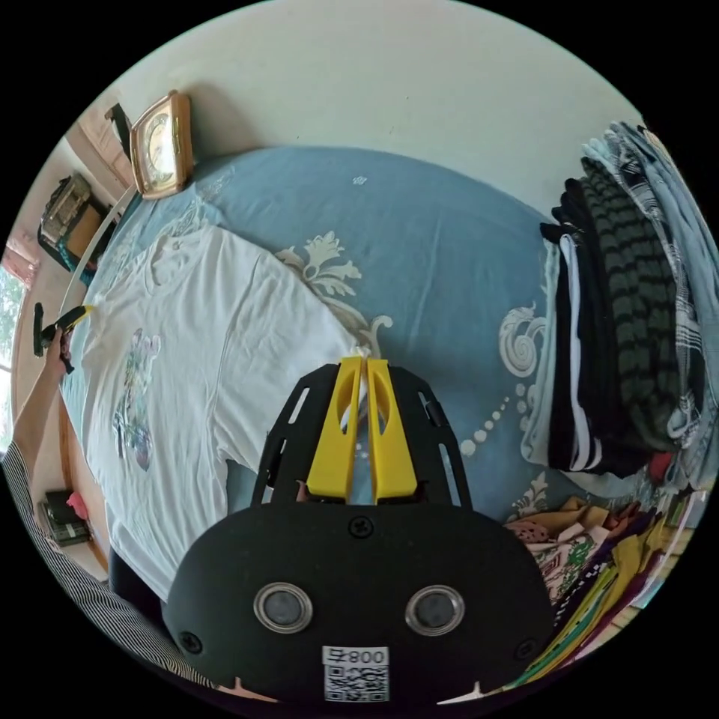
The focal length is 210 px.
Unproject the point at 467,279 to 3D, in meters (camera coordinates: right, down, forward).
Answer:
(0.156, -0.128, 0.275)

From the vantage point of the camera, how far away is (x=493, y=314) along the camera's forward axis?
0.873ft

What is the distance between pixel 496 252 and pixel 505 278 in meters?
0.052

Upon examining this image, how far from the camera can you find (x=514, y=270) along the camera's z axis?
27.4cm

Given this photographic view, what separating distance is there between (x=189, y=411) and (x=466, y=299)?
0.454 metres

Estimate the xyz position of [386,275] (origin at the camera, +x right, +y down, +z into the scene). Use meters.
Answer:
(0.033, -0.128, 0.283)

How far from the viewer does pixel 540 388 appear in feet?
0.794

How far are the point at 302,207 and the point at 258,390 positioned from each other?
1.078 ft

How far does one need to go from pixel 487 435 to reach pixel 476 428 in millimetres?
20

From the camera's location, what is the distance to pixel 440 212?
0.294 metres

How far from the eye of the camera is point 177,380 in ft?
0.884

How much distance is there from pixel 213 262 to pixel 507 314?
19.91 inches

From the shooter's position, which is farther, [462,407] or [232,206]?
[232,206]

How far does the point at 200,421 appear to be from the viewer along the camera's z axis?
10.05 inches

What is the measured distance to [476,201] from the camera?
0.296 m

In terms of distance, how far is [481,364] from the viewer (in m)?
0.257

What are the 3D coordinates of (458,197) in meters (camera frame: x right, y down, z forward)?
(0.183, -0.321, 0.298)

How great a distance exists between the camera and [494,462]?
0.765 feet

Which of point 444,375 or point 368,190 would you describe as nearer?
point 444,375

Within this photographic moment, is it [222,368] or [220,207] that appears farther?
[220,207]

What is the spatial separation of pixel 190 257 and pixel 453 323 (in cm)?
51.1
